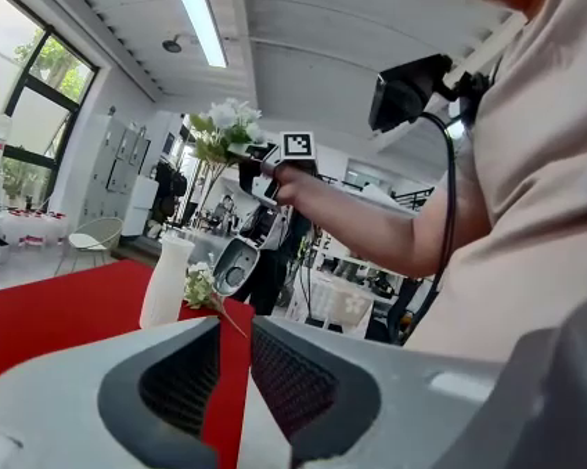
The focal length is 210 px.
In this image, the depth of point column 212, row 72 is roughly 7.2 ft.
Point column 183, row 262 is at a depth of 1.4 ft.
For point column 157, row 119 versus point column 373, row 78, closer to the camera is point column 373, row 78.
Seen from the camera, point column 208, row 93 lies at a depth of 9.0 ft.
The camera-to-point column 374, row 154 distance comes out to 10.9 ft.
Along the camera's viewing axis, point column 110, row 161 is 6.2 ft out.
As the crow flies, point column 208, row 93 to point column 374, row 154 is 9.5 ft.
